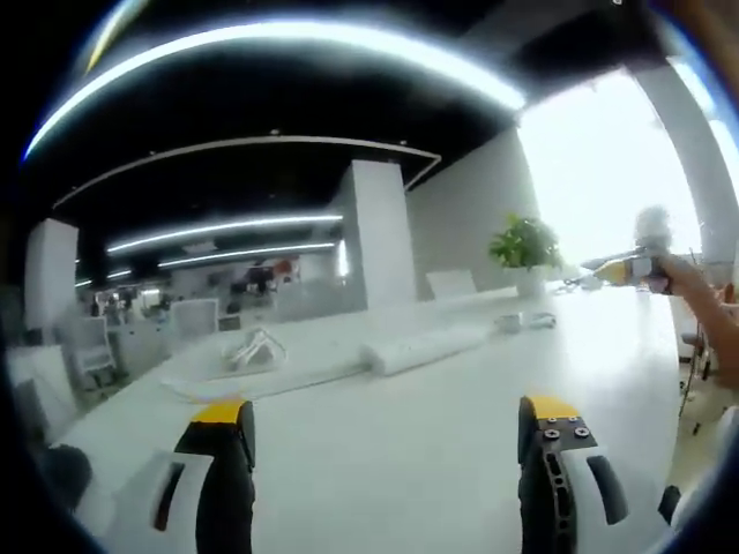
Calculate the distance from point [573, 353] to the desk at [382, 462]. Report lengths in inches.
Approx. 10.4 in.
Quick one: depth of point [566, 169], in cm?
Approx. 156.9 cm.
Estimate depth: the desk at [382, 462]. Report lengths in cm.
Approx. 13.3 cm.
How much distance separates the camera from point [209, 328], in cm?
Approx. 156.0 cm.
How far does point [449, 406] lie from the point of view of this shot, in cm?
Approx. 19.4 cm.
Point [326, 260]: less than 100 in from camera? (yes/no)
No.
